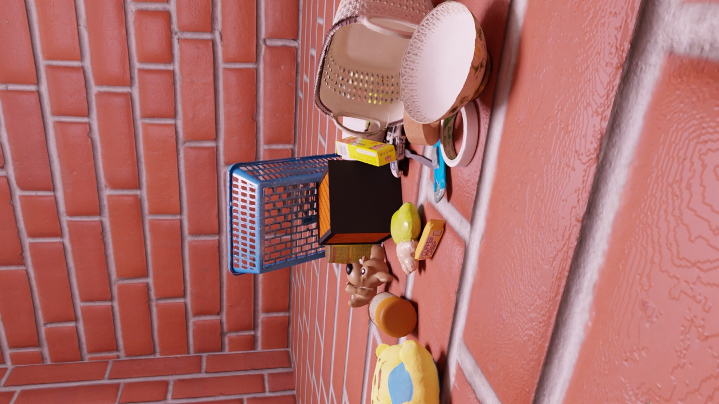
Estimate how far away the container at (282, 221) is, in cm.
119.3
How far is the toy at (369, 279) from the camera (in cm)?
107.3
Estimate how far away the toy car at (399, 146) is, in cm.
95.0
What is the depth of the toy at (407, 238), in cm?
88.2
